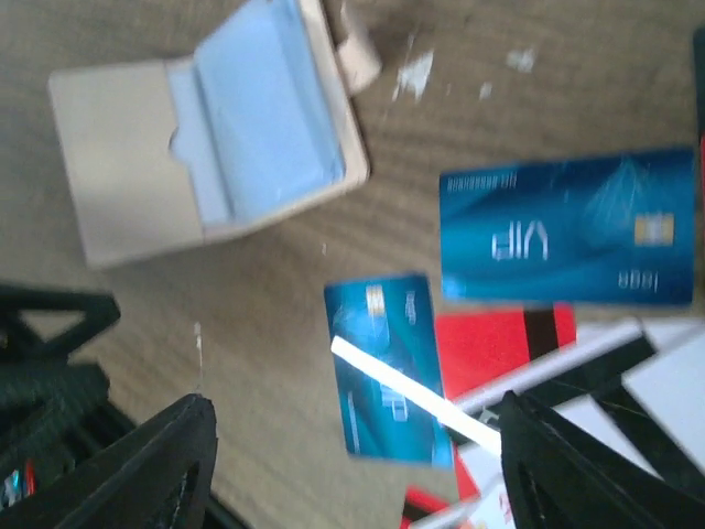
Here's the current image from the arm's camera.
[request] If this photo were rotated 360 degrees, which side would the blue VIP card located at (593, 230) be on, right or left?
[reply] right
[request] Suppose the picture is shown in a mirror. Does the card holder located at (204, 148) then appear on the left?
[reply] no
